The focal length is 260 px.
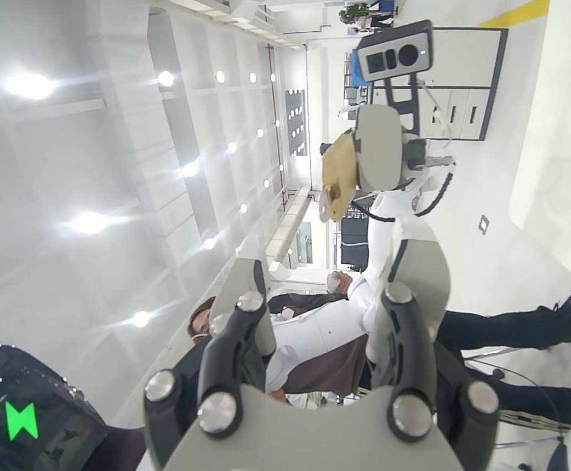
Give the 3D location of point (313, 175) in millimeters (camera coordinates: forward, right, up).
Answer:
(9108, 1047, 2121)

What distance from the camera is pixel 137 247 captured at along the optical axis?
4.60 m

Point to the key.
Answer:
(325, 200)

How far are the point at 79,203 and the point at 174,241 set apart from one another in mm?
1790

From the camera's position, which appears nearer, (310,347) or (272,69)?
(310,347)

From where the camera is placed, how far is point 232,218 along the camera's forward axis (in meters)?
7.15

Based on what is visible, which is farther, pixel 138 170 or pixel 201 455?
pixel 138 170

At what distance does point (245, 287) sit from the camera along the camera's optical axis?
115 mm

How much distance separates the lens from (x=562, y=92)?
0.35 metres

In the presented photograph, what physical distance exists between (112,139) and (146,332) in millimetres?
3179

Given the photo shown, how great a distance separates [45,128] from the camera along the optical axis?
3.01 meters

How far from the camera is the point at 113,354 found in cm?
410.7

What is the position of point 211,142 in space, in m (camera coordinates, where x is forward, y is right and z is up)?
(6.020, -1.641, 2.118)

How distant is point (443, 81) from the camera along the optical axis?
1730 millimetres

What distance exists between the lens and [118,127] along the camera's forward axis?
3.78m

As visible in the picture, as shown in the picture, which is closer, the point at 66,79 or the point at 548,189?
the point at 548,189

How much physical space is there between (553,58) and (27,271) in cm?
433.1

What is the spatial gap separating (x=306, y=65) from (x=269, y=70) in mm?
1126
